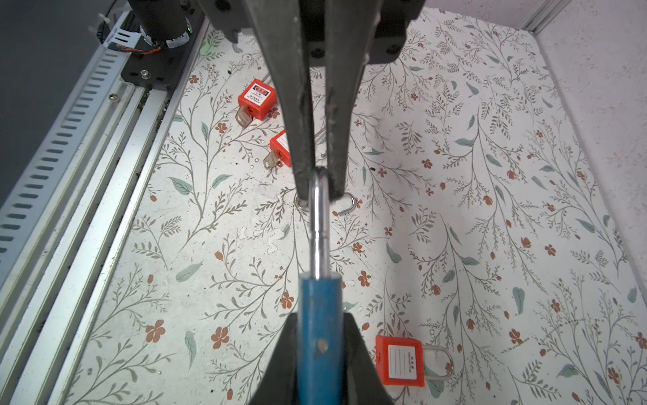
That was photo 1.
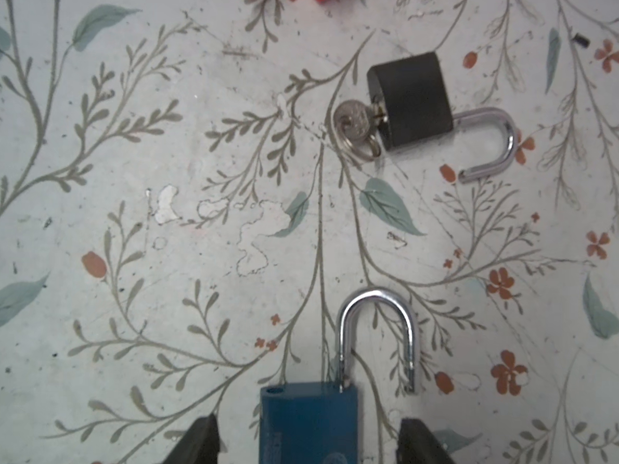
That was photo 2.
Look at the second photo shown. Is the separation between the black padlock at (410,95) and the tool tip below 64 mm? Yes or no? no
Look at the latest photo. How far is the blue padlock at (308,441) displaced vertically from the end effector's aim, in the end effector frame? 30 mm down
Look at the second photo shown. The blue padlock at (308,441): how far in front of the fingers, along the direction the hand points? about 20 mm
